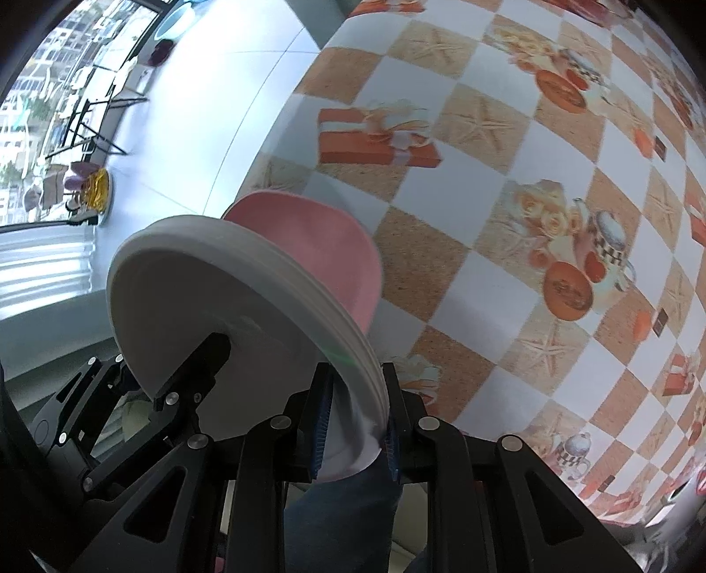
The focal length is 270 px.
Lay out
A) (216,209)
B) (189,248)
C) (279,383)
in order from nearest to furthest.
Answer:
(189,248), (279,383), (216,209)

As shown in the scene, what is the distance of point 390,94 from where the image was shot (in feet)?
0.528

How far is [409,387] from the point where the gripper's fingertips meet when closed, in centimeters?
8.6

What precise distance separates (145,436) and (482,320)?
206mm

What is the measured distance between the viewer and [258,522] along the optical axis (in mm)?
41

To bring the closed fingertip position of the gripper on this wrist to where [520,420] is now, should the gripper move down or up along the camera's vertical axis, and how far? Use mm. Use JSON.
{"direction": "down", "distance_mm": 64}

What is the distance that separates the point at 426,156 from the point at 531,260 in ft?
0.343

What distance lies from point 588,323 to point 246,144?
1.002m

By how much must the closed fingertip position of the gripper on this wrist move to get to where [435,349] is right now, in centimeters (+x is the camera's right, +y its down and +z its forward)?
(5.7, -0.1, 6.0)

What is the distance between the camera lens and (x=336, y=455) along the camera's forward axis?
10.9 centimetres

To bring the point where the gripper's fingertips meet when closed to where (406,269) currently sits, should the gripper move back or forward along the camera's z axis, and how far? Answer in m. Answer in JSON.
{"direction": "forward", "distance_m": 0.055}

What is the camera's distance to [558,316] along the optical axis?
0.528 ft

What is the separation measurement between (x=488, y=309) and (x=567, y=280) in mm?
70

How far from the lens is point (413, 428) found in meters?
0.078

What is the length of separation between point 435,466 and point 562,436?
0.689 feet

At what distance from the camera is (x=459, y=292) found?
0.178 meters

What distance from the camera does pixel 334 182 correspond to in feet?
0.606

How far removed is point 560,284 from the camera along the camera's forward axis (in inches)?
6.19

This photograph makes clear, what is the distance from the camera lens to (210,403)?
0.451 ft

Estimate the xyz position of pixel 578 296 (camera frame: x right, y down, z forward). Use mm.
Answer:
(169, -3, 154)

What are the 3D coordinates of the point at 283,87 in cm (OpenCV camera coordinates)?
(-25.3, -74.6, 70.7)

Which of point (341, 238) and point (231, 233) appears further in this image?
point (341, 238)

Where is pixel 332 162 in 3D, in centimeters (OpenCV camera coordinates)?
(-1.7, -10.2, 18.2)

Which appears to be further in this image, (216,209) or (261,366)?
(216,209)

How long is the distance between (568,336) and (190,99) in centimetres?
145.7

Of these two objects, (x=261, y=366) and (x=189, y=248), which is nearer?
(x=189, y=248)

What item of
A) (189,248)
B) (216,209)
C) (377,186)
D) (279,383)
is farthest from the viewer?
(216,209)
